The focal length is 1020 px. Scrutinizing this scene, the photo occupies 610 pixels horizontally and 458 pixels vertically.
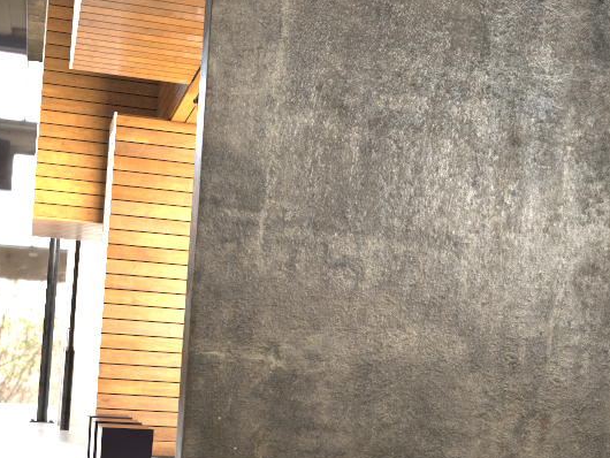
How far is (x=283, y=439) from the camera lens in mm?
3110

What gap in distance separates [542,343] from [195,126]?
6496mm

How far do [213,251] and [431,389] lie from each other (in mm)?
829

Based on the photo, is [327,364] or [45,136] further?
[45,136]

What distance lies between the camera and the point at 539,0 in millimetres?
3528

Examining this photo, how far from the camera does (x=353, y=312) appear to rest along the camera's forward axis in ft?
10.6

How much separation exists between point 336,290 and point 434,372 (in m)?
0.42

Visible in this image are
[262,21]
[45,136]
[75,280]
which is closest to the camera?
[262,21]

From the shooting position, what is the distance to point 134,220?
9224 millimetres

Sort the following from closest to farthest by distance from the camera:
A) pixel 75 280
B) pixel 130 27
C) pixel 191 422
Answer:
pixel 191 422 → pixel 130 27 → pixel 75 280

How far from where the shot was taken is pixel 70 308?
12287 mm

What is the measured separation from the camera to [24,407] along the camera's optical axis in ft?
56.7

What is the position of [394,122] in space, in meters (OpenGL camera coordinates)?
(0.29, 0.34, -3.34)

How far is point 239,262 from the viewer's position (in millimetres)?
3146

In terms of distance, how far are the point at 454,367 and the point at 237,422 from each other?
28.9 inches

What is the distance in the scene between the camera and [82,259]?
42.8 ft

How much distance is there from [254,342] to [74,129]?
25.2 ft

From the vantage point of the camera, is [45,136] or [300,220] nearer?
[300,220]

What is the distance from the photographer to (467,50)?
344cm

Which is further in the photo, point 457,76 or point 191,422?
point 457,76

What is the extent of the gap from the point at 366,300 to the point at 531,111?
87 centimetres

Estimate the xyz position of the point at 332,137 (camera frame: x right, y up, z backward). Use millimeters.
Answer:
(86, 288, -3275)

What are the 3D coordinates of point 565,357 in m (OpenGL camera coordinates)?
(0.87, -0.43, -3.39)
